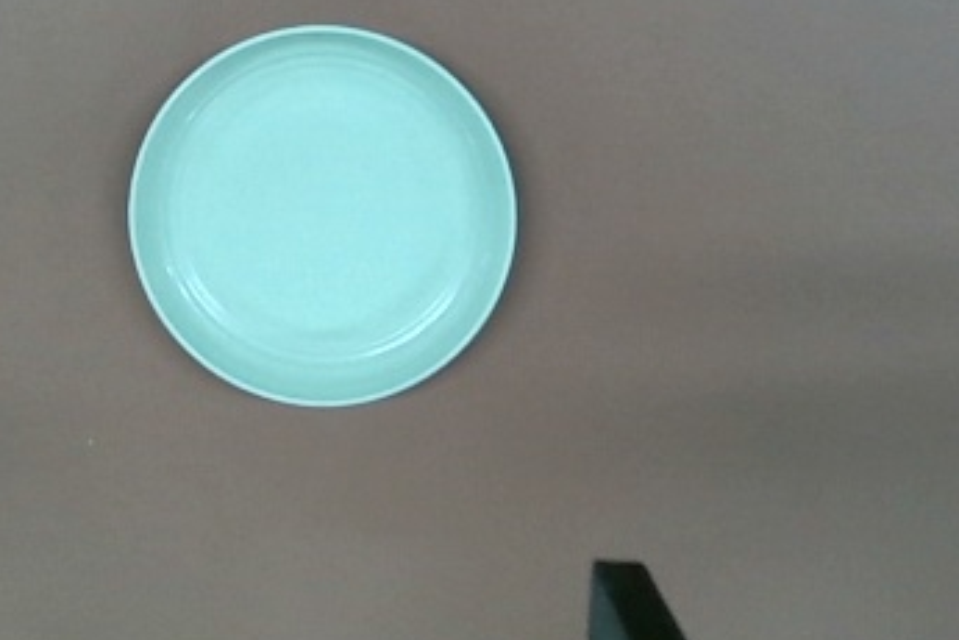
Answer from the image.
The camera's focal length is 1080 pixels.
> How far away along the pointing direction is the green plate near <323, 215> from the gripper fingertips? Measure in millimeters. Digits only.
409
